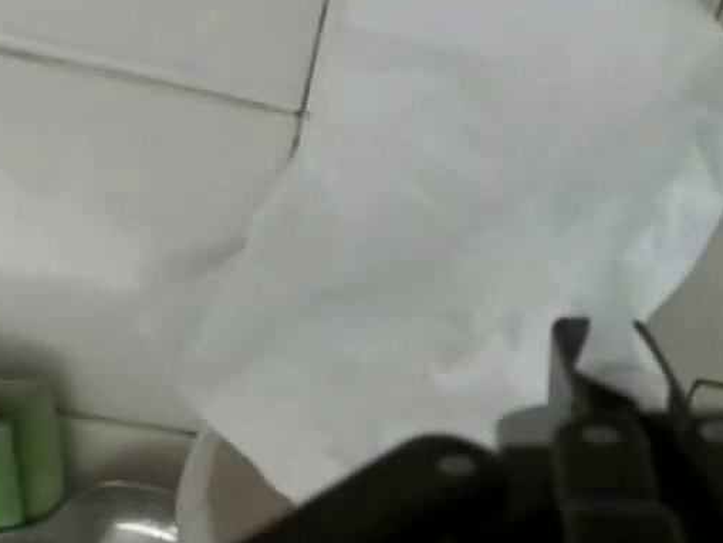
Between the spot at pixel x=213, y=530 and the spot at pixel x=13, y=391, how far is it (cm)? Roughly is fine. It's about 8 centimeters.
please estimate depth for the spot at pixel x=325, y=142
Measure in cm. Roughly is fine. About 30 centimeters.
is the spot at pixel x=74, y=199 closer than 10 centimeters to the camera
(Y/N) N.
